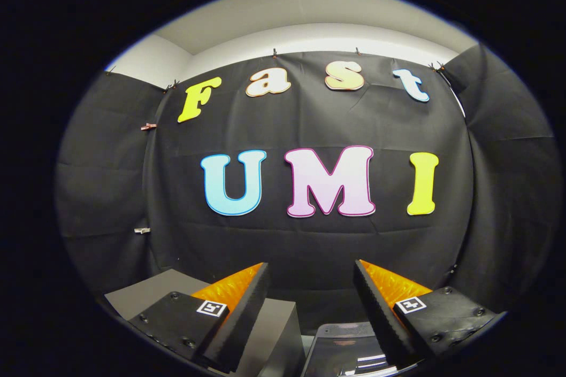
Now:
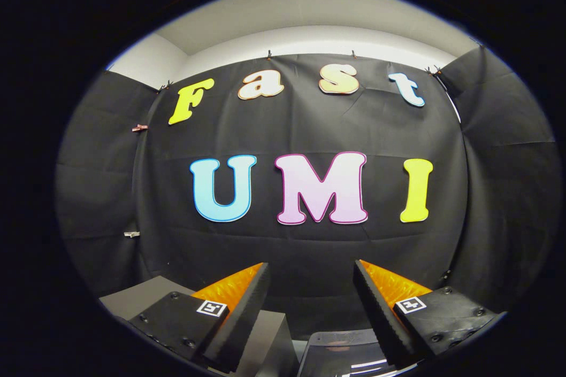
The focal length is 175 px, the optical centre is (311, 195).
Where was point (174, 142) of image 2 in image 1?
[184, 139]
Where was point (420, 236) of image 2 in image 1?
[427, 229]
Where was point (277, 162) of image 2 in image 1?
[286, 157]
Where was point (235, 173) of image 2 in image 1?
[246, 168]
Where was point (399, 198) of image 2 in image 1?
[406, 191]
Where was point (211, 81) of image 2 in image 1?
[218, 79]
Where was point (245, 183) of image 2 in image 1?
[256, 177]
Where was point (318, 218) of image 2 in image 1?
[326, 210]
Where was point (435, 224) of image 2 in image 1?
[442, 218]
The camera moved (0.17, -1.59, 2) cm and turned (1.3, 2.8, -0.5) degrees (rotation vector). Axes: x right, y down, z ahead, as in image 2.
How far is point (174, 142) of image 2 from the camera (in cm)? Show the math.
In image 1: (184, 139)
Lens distortion: too large to triangulate
Depth by eye ≈ 72.2 cm
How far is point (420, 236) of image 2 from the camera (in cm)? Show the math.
In image 1: (427, 229)
Lens distortion: too large to triangulate
Depth by eye ≈ 67.9 cm
